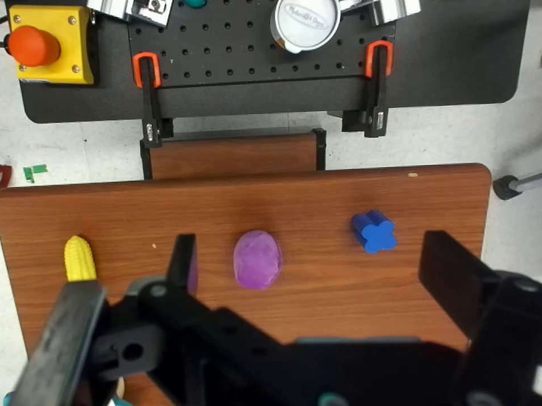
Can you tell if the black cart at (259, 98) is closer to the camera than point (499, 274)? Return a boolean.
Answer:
false
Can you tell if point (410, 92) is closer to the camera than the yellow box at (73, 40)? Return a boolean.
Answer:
false
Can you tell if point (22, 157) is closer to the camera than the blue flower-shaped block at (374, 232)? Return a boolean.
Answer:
false
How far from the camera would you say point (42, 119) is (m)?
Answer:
0.462 m
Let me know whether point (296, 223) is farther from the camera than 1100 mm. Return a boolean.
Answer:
false
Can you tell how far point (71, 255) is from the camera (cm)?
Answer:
46.9 cm
